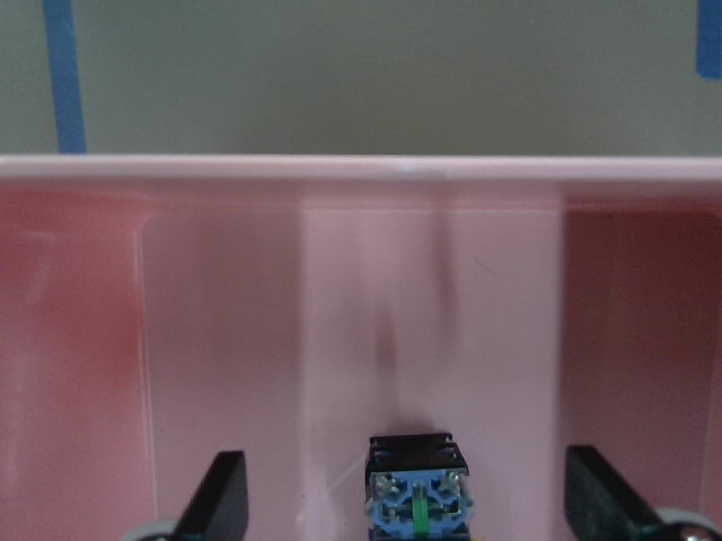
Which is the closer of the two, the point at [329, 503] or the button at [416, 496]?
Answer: button at [416, 496]
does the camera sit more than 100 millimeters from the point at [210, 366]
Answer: Yes
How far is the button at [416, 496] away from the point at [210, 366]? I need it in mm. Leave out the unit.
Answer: 87
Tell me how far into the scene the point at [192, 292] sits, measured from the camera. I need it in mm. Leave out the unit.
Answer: 192
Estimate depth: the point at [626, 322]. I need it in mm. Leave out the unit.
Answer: 197
